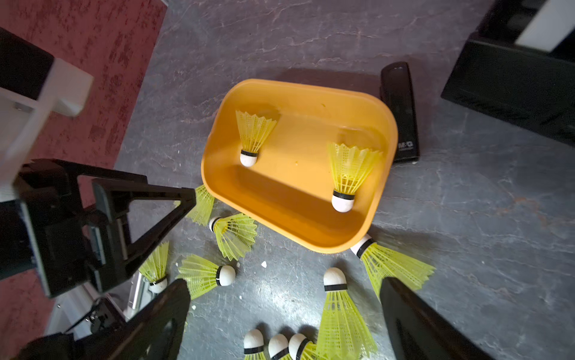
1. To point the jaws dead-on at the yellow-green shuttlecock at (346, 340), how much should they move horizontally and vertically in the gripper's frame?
The sideways and vertical offset from the gripper's axis to the yellow-green shuttlecock at (346, 340) is 0.060 m to the right and 0.135 m down.
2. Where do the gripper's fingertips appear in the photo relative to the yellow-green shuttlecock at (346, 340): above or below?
The gripper's fingertips appear above the yellow-green shuttlecock at (346, 340) in the photo.
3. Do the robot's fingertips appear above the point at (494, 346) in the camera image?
Yes.
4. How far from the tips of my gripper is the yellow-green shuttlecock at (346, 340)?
The fingertips are 0.155 m from the yellow-green shuttlecock at (346, 340).
